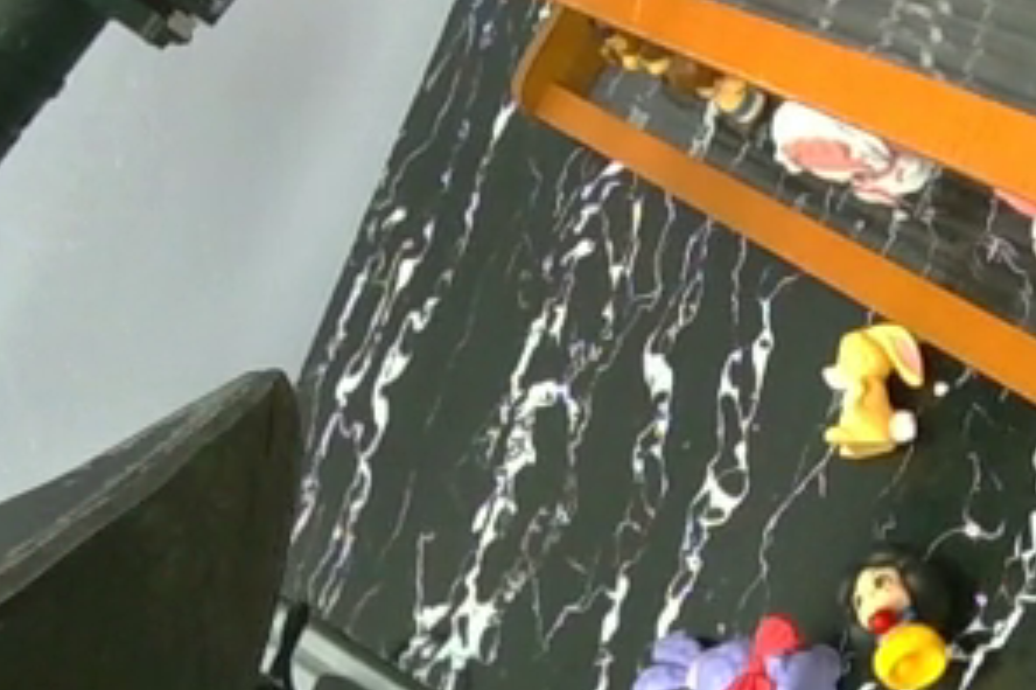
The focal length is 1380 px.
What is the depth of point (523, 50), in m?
0.82
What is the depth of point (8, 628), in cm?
8.7
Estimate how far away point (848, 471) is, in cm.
53.9
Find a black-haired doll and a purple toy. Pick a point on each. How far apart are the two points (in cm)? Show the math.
Black-haired doll: at (897, 597), depth ~ 47.2 cm
Purple toy: at (768, 688), depth ~ 48.4 cm
Difference in the image plane ~ 5.7 cm
Depth difference = 48.4 - 47.2 = 1.2 cm
Total distance = sqrt(difference in the image plane**2 + depth difference**2) = sqrt(5.7**2 + 1.2**2) = 5.8 cm
